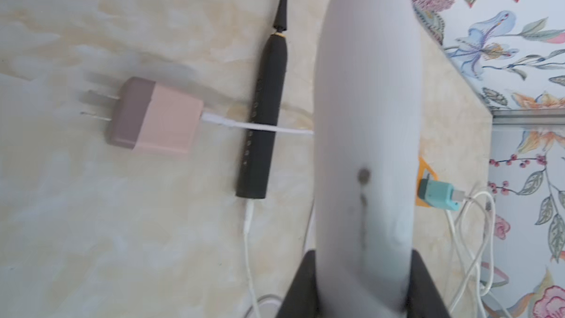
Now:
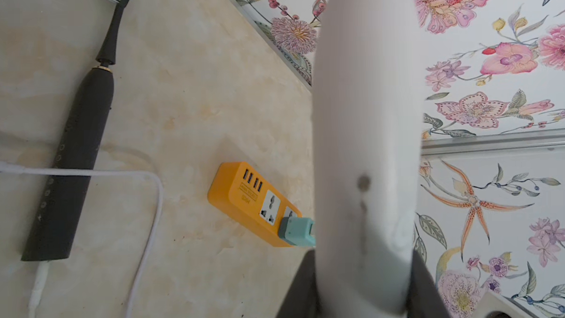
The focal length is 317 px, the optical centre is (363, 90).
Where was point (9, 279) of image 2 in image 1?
[228, 209]
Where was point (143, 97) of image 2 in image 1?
[307, 60]
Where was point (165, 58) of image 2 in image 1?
[321, 22]
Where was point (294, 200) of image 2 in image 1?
[430, 162]
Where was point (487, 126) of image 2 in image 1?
out of view
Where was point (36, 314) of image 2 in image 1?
[246, 238]
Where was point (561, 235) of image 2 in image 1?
out of view
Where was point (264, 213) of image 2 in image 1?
hidden
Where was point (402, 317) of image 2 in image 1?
on the gripper
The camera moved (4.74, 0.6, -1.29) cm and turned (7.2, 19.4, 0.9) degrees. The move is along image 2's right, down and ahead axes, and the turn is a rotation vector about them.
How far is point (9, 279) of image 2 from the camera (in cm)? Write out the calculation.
In image 1: (228, 209)
Lens distortion: small, but non-square pixels can throw off triangulation
Depth by eye ≈ 21.0 cm
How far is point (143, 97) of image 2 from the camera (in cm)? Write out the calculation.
In image 1: (307, 60)
Lens distortion: small
With the camera's turn undone = (307, 60) rotated by (-7.2, -19.4, -0.9) degrees = (184, 101)
Parallax in x = 184 - 143 = 41 px
Pixels from centre = 184 - 363 = -179 px
Depth = (focal length * move right - pixels from centre * move ahead) / parallax = (317 * 4.74 - (-179) * (-1.29)) / 41 = (1502.58 - 230.91) / 41 = 1271.67 / 41 = 31.0 cm
